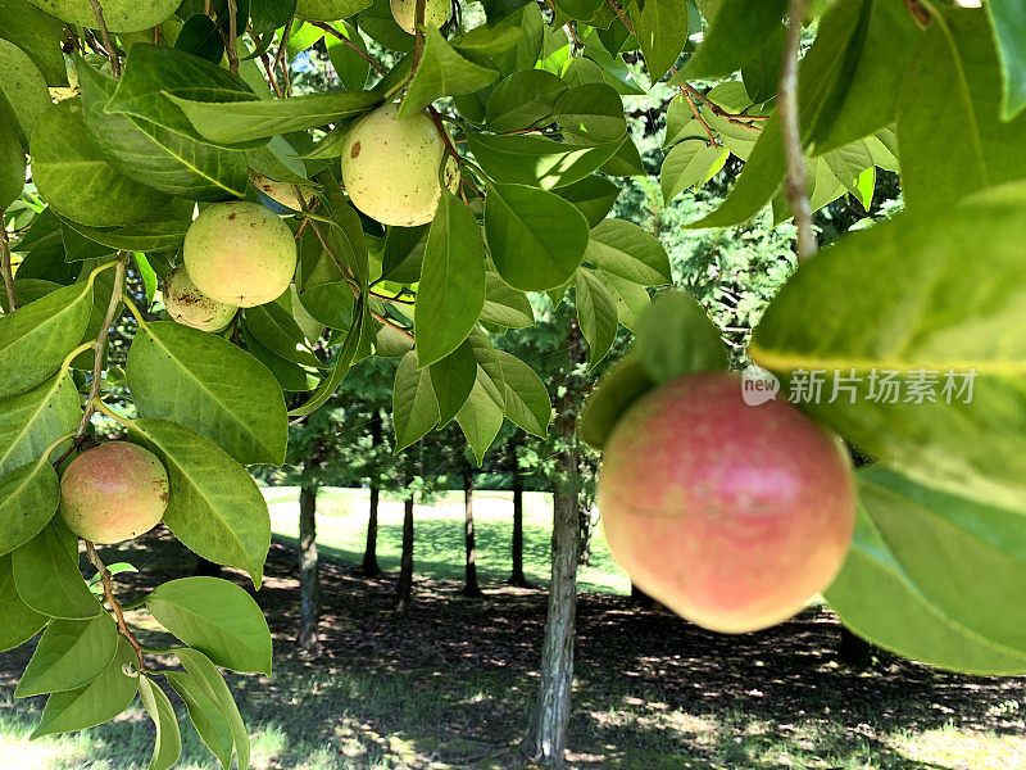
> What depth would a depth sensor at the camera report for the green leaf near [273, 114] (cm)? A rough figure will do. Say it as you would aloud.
sixty-two centimetres
